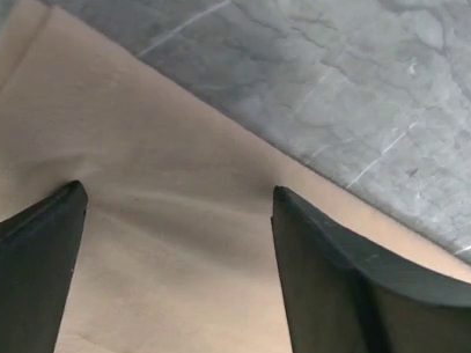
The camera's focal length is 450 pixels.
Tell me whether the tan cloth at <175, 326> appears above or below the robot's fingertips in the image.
The tan cloth at <175, 326> appears below the robot's fingertips in the image.
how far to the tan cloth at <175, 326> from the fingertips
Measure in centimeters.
7.7 centimeters in a straight line.
